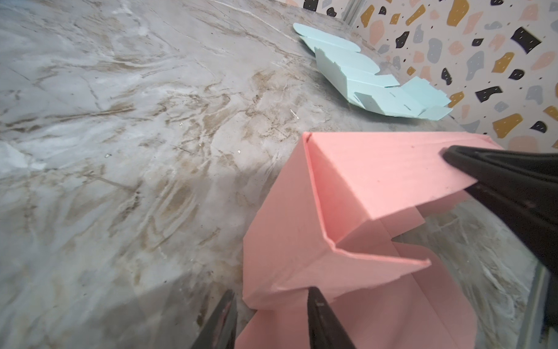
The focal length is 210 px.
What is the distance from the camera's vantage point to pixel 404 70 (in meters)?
0.665

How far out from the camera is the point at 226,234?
0.493ft

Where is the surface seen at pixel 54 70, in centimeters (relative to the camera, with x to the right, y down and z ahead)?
(-19.4, -8.4, 17.6)

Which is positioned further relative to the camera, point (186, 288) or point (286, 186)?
point (186, 288)

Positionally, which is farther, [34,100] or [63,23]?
[63,23]

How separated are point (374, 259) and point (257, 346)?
0.303ft

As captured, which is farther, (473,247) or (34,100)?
(473,247)

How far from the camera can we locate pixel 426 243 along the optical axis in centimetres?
23.0

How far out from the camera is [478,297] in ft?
0.697

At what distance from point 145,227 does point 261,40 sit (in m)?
0.354

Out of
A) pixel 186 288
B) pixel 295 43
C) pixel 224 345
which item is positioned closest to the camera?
pixel 224 345

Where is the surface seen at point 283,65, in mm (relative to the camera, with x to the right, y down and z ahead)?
(6, -167, 350)

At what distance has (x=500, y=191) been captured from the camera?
94 mm

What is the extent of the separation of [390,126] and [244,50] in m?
0.269

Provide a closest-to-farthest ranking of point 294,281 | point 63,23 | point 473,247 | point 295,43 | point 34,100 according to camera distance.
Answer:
point 294,281 < point 34,100 < point 63,23 < point 473,247 < point 295,43

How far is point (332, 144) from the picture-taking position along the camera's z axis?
0.084 meters

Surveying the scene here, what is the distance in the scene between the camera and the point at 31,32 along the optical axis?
0.625 feet

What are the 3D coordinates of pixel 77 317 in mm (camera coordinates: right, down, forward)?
(-101, 67, 97)

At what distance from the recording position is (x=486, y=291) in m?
0.221

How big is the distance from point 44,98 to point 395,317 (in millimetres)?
320

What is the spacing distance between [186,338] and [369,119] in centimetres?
35.9

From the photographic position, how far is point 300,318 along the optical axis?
13.6 centimetres
